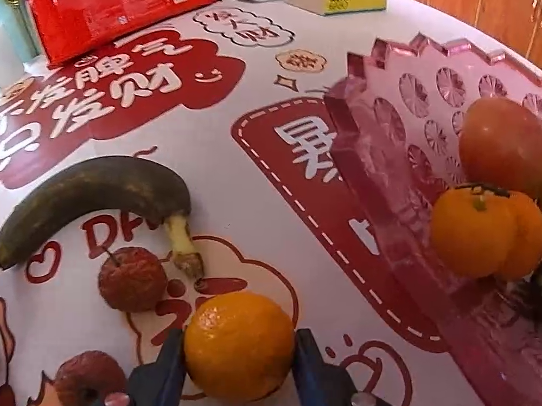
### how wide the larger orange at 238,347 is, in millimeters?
Probably around 37 millimeters.

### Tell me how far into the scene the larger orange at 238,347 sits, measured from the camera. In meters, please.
Looks like 0.099 meters.

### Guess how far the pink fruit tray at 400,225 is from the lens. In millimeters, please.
The pink fruit tray at 400,225 sits about 89 millimeters away.

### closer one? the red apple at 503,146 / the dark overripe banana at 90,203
The red apple, I think.

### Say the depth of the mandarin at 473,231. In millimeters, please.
Estimated at 101 millimeters.

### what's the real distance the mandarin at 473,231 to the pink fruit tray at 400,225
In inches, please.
I get 1.6 inches.

